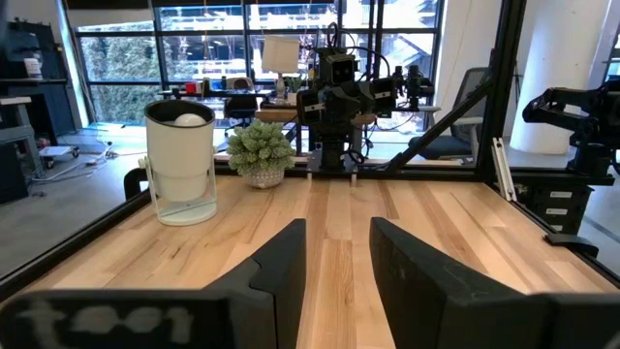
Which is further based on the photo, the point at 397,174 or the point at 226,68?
the point at 226,68

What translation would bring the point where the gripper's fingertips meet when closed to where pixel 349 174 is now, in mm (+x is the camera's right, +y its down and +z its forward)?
(79, -28, 649)

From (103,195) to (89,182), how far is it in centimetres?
48.5

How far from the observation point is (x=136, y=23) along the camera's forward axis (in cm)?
411.8

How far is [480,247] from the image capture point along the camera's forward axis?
47.5 cm

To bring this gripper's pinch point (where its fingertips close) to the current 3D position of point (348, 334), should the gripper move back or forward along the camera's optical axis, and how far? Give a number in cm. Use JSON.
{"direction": "forward", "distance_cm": 20.5}

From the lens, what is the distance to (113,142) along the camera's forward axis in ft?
14.899

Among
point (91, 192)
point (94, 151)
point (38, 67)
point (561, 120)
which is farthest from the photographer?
point (94, 151)

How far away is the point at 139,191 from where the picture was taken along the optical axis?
2.321 ft

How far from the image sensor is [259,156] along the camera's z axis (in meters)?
0.650

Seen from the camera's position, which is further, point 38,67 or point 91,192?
point 38,67

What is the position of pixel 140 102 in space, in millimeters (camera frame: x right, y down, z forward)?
(-2442, -1074, 4447)

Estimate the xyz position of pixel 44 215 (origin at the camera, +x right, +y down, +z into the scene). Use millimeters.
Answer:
(-2207, 314, 2555)

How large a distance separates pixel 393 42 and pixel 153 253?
4.041m

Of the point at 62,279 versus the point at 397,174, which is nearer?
the point at 62,279

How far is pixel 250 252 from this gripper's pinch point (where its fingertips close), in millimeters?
377

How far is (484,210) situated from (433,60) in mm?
3776

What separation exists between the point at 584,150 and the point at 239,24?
13.186 feet

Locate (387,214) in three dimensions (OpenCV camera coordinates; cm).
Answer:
(14.2, 7.0, 58.8)

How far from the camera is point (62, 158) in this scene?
3.893 m

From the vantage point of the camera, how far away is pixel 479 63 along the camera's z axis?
3806 mm

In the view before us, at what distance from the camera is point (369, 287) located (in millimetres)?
386

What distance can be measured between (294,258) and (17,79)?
4.957 m

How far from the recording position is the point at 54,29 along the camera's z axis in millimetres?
4015

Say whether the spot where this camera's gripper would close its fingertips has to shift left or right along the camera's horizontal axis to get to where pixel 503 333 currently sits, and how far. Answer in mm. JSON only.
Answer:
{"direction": "right", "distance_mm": 17}

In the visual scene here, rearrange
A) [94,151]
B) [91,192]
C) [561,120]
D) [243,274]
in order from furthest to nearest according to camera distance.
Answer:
[94,151] → [91,192] → [561,120] → [243,274]

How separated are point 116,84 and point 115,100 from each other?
0.728 ft
